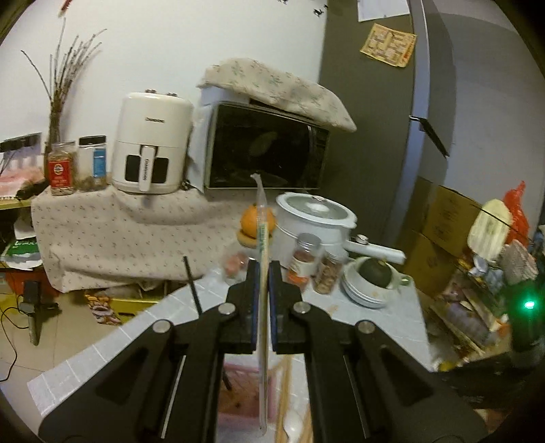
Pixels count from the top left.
[request] What is the depth separation between the spot at (322, 299) and the spot at (329, 50), the farther of the two?
(A) 34.7 cm (B) 72.8 cm
[reply] A
[request] What is the depth separation between the spot at (275, 356) and the spot at (283, 80), the farther of the two?
(A) 88.2 cm (B) 21.8 cm (C) 43.9 cm
[reply] B
[request] what depth is the spot at (163, 263) at
(A) 39.3 cm (B) 58.7 cm
[reply] B
[request] Guess how far the spot at (91, 135) is from the lens.
(A) 55.1 cm (B) 90.2 cm (C) 147.8 cm
[reply] A
